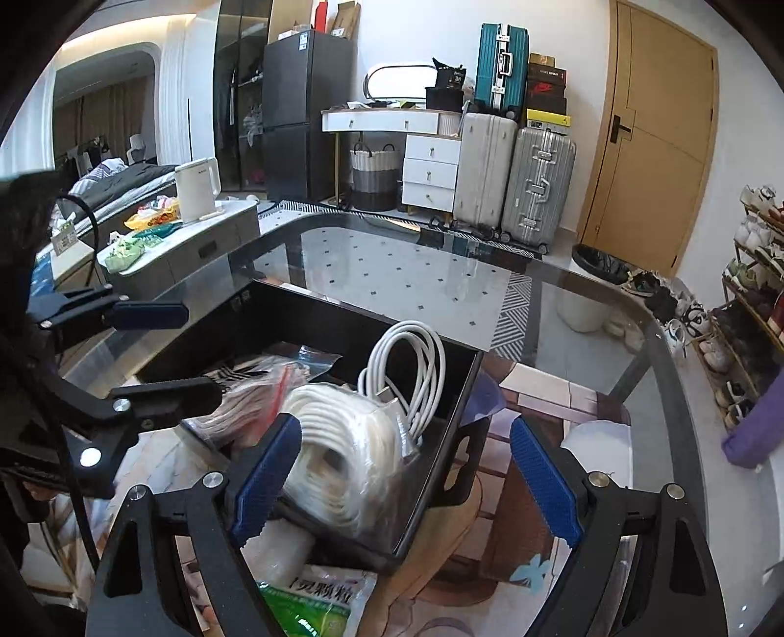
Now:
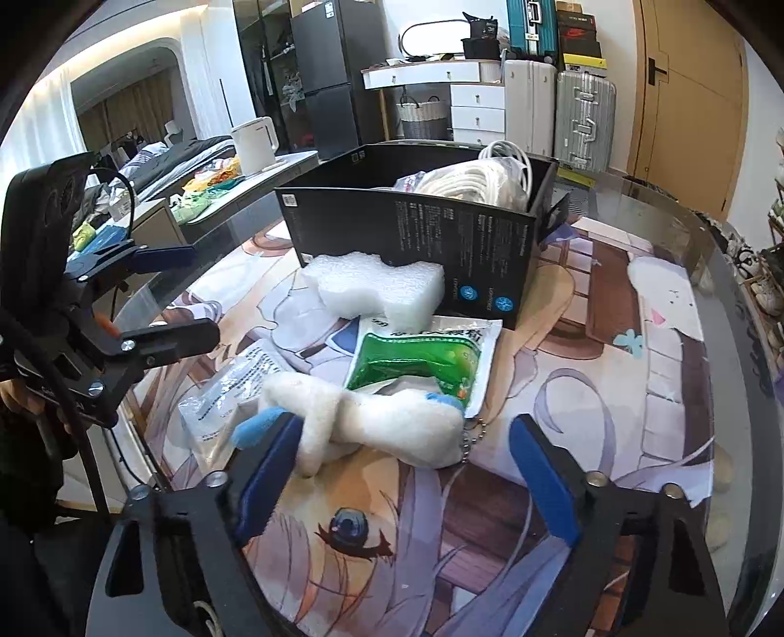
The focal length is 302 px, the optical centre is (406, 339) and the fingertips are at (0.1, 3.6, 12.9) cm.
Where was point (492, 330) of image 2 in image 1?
[365, 586]
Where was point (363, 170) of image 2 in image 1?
[248, 313]
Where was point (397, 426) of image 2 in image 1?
out of view
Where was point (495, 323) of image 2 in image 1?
[370, 576]
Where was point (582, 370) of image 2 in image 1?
[463, 618]
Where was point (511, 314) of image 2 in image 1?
[389, 568]
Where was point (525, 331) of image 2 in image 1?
[405, 576]
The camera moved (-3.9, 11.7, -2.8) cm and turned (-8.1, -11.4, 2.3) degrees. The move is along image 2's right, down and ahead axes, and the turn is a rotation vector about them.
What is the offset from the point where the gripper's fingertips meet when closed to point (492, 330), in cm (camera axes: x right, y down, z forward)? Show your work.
Match in image 1: (365, 586)
Lens distortion: too large to triangulate
Depth ≈ 16.2 cm
Right of the camera = (x - centre x) * depth / focal length = (492 - 406) * 16.2 / 302 = 4.6 cm
Down from the camera = (y - centre y) * depth / focal length = (330 - 339) * 16.2 / 302 = -0.5 cm
Offset = (right, down, depth) - fingertips = (4.6, -0.5, 16.2) - (0.1, 3.6, 12.9) = (4.5, -4.1, 3.3) cm
Between the fingers? no
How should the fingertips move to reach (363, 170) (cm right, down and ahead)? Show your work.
Match in image 1: (248, 313)
Lens distortion: too large to triangulate
Depth ≈ 25.2 cm
Right of the camera ≈ -4.1 cm
Down from the camera ≈ -16.0 cm
Offset = (right, down, depth) - fingertips = (-4.1, -16.0, 25.2) - (0.1, 3.6, 12.9) = (-4.2, -19.6, 12.3) cm
Between the fingers? no
